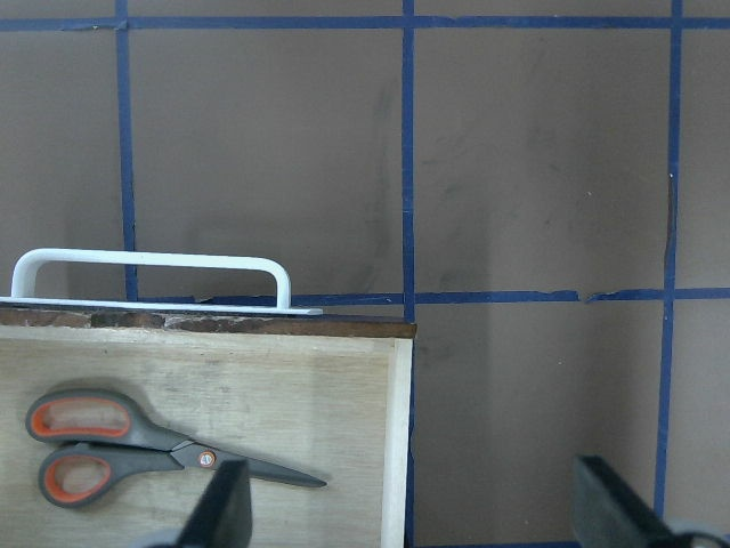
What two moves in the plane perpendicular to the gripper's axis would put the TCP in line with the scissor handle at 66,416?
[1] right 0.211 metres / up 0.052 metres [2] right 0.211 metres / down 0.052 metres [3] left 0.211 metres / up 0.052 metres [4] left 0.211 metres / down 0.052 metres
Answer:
4
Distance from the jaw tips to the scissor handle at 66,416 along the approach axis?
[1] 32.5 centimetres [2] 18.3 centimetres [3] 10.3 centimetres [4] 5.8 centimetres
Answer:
2
